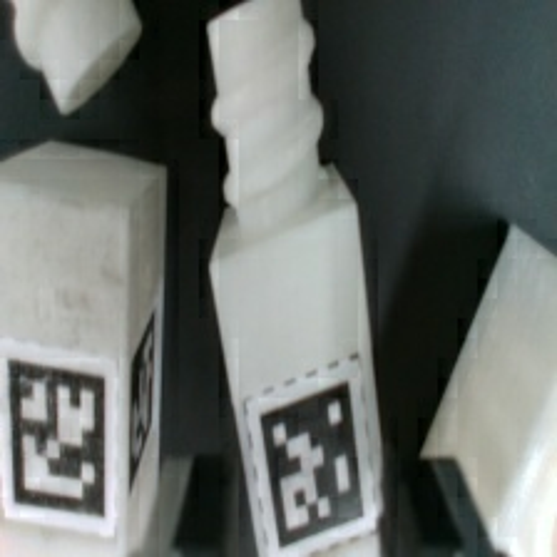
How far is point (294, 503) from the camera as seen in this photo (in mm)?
87

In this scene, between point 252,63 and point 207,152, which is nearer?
point 252,63

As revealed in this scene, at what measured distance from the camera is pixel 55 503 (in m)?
0.090

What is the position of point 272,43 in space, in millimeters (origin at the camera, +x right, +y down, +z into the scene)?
(-2, -25, 77)

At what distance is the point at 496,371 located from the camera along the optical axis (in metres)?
0.101

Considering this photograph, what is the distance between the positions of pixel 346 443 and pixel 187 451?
57 mm

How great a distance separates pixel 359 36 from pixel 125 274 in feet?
0.216

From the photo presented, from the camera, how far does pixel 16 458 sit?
0.088 metres

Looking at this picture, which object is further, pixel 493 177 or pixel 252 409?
pixel 493 177

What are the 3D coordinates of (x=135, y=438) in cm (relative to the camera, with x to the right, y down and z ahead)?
(-3.6, 2.3, 9.6)

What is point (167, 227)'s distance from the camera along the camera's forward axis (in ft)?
0.359

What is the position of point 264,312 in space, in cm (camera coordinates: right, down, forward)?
(-0.4, 0.4, 7.9)

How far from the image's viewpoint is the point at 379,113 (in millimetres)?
105

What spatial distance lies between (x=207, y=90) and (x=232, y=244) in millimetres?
35

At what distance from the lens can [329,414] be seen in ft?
0.273

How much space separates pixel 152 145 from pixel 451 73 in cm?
8.0

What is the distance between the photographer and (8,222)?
8.0cm

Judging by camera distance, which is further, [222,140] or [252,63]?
[222,140]

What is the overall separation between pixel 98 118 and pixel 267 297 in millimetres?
58

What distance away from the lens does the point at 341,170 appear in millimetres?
108

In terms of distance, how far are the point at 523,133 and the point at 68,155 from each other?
0.119 m
